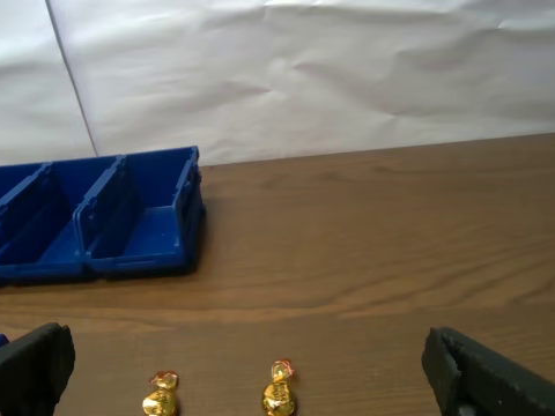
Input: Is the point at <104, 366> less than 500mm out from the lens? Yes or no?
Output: Yes
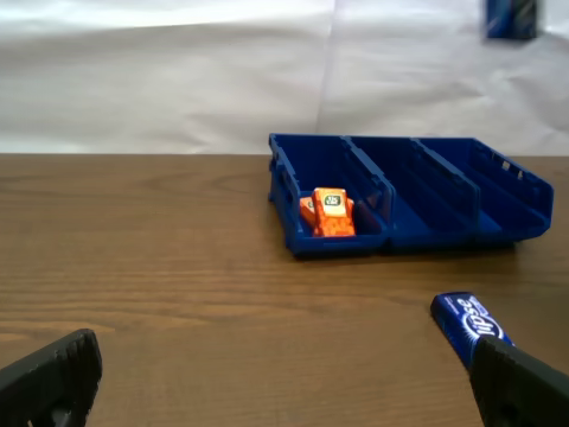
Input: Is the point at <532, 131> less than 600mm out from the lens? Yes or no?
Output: No
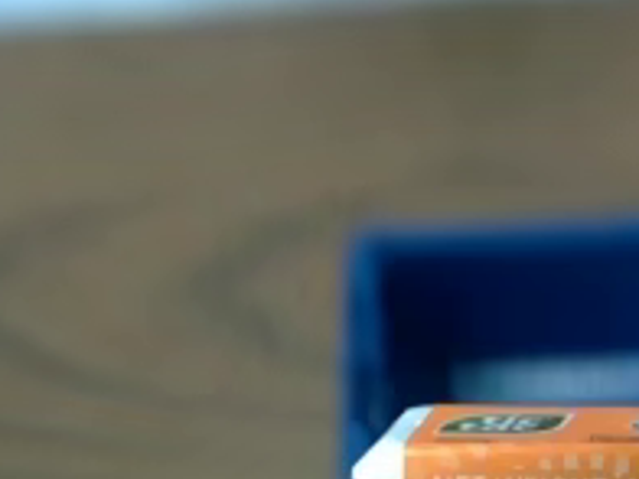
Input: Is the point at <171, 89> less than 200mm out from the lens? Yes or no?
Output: No
